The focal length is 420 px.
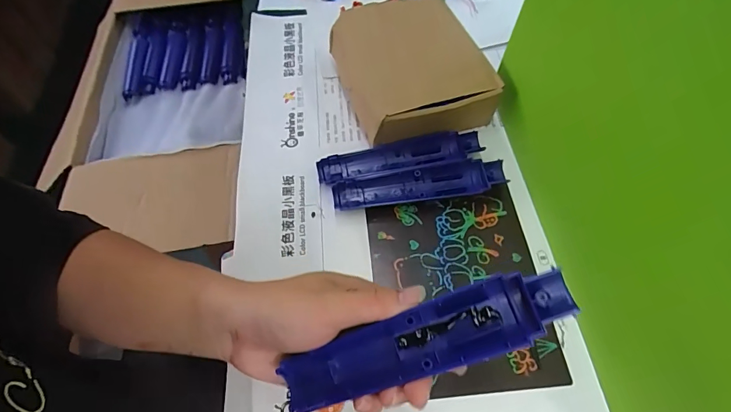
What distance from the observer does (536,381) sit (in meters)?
0.33

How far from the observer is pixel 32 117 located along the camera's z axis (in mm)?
1438

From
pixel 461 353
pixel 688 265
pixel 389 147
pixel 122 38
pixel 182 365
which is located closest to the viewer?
pixel 461 353

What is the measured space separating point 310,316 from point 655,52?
0.47 m

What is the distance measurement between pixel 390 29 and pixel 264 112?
0.551 ft

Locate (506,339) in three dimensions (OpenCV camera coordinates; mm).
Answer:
(76, 72, 228)

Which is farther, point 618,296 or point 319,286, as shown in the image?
point 618,296

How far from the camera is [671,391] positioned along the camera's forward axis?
1.878 feet

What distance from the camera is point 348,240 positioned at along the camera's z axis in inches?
16.29

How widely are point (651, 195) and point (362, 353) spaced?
49.7 centimetres

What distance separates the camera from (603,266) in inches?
23.19

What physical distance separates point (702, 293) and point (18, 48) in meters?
1.87

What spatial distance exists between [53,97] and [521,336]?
173.2cm

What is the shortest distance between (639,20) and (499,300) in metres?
0.37

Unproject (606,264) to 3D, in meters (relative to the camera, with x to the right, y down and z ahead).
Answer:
(0.336, 0.081, 0.590)

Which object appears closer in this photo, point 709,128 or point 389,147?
point 389,147

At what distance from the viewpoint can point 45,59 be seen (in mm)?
1418

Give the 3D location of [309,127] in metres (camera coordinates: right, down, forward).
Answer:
(-0.063, -0.088, 0.476)

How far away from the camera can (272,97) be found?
491 mm

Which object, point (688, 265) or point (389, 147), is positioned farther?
point (688, 265)

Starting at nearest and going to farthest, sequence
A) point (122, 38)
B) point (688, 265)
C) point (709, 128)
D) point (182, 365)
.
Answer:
point (182, 365) < point (709, 128) < point (688, 265) < point (122, 38)

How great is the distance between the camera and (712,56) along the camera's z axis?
0.45 metres

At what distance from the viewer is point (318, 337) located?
0.785 feet
